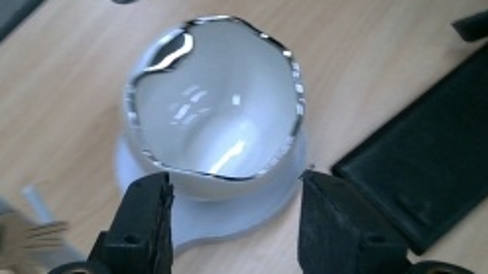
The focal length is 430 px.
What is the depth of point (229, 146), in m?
0.368
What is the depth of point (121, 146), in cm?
39.1
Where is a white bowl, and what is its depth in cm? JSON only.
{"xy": [219, 109], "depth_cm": 38.0}
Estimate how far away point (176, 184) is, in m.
0.300
